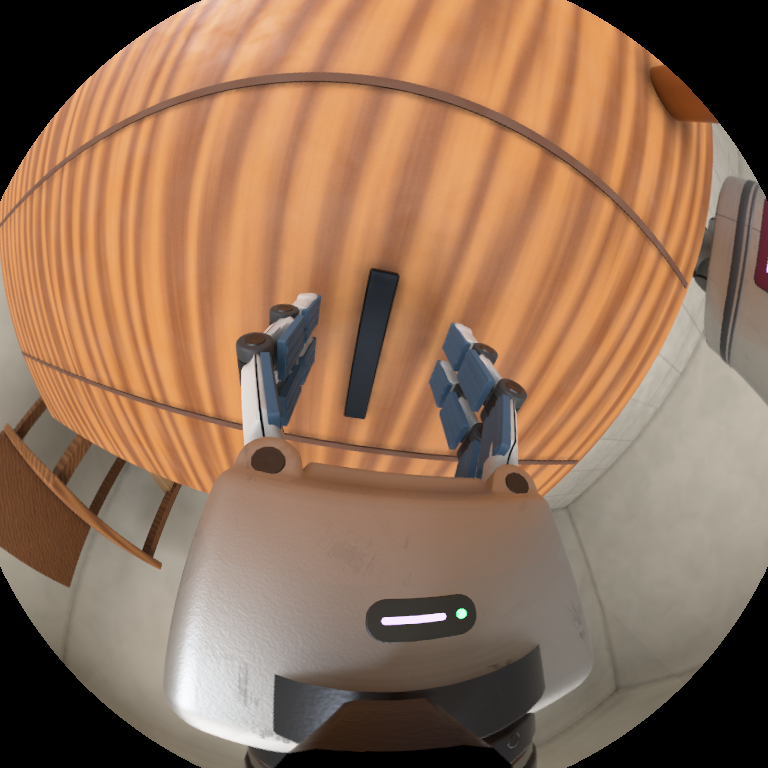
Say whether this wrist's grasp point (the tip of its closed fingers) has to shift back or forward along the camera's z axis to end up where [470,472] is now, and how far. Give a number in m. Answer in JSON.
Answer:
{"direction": "back", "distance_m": 0.051}

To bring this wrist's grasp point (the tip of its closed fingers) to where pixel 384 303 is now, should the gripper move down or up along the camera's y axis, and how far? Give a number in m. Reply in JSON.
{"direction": "up", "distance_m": 0.036}

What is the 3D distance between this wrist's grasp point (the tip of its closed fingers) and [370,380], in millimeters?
57

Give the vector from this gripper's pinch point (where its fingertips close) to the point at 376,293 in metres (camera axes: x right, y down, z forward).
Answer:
(-0.003, -0.042, 0.013)

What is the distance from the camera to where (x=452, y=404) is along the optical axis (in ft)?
0.443

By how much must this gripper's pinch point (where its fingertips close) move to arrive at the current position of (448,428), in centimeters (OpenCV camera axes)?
(3.8, 4.2, -1.2)

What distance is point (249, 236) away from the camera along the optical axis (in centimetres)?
13.8

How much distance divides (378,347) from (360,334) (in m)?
0.017

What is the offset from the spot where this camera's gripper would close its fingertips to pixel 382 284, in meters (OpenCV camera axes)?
(0.001, -0.047, 0.010)

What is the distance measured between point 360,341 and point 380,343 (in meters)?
0.014

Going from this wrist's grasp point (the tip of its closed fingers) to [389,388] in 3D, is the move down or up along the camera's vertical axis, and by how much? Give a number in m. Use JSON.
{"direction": "down", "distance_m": 0.021}

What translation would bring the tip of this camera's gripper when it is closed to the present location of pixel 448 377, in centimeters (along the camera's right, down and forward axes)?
(4.1, 1.4, 0.4)

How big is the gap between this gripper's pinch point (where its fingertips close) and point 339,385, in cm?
7.8

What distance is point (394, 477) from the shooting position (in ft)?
0.190

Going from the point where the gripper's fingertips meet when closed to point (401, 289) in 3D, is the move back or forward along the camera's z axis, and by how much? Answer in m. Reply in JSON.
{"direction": "forward", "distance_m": 0.020}

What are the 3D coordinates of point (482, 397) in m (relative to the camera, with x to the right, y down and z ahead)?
(0.044, 0.006, 0.109)

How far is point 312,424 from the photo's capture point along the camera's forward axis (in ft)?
0.794

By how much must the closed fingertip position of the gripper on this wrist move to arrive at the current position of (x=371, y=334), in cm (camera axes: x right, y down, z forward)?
(-0.7, -1.7, 3.1)

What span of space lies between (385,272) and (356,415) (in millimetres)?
125

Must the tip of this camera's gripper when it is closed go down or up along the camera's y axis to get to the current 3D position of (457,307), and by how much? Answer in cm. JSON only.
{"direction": "up", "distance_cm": 3.8}
